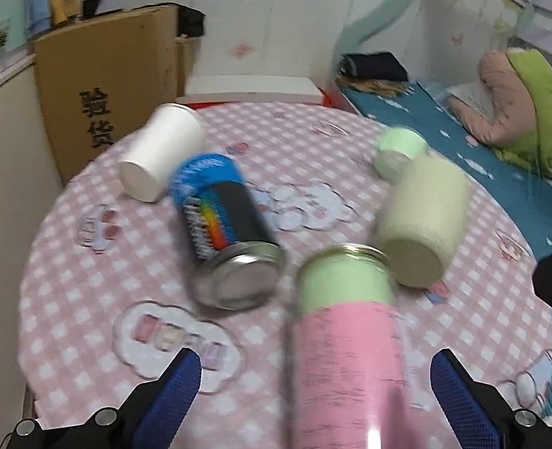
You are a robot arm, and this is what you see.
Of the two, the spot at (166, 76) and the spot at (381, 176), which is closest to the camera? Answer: The spot at (381, 176)
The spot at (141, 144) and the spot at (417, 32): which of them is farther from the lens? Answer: The spot at (417, 32)
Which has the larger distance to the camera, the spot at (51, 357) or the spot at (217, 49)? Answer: The spot at (217, 49)
